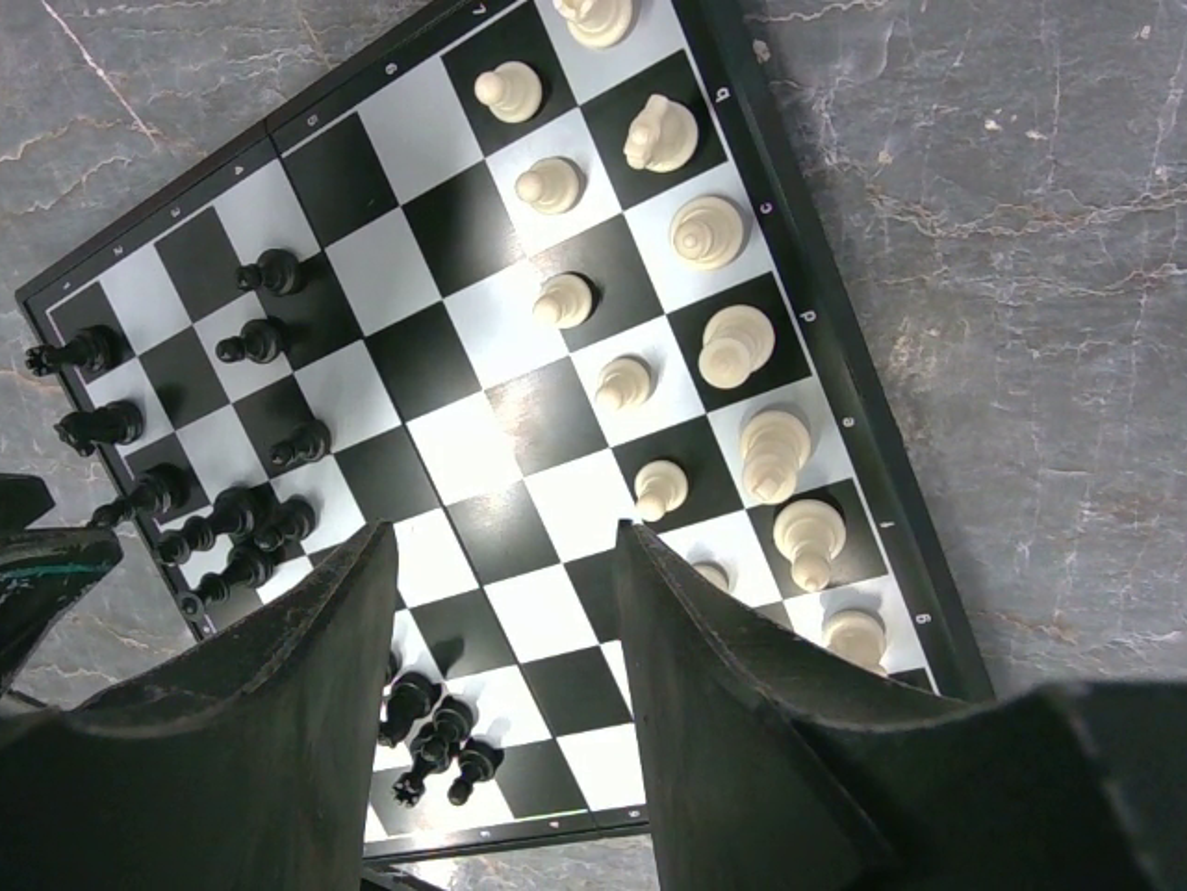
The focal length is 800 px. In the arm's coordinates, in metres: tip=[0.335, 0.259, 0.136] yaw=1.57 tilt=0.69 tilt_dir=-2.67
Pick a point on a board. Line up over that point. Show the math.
Board: pixel (481, 459)
Spot straight below the gripper: (627, 415)
Error right in the picture ≈ -0.049 m
Error up in the picture ≈ -0.019 m
Picture right, in the arm's axes = (cos(yaw), sin(yaw)) = (cos(1.57), sin(1.57)) = (0.001, 1.000)
Picture up, in the arm's axes = (-sin(yaw), cos(yaw)) = (-1.000, 0.001)
Move = error right × picture right + error up × picture up = -0.049 × (0.001, 1.000) + (-0.019) × (-1.000, 0.001) = (0.019, -0.049) m
New position = tip + move = (0.335, 0.259) + (0.019, -0.049) = (0.354, 0.210) m
Distance to move = √(0.019² + (-0.049)²) = 0.053 m
Already lined up (within 0.02 m)? 0.053 ≥ 0.02, so no
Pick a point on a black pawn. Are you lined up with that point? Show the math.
Black pawn: pixel (269, 277)
Spot straight below the gripper: (627, 415)
Error right in the picture ≈ -0.121 m
Error up in the picture ≈ 0.040 m
Picture right, in the arm's axes = (cos(yaw), sin(yaw)) = (cos(1.57), sin(1.57)) = (0.001, 1.000)
Picture up, in the arm's axes = (-sin(yaw), cos(yaw)) = (-1.000, 0.001)
Move = error right × picture right + error up × picture up = -0.121 × (0.001, 1.000) + 0.040 × (-1.000, 0.001) = (-0.040, -0.121) m
New position = tip + move = (0.335, 0.259) + (-0.040, -0.121) = (0.295, 0.138) m
Distance to move = √((-0.040)² + (-0.121)²) = 0.127 m
Lined up (within 0.02 m)? 0.127 ≥ 0.02, so no
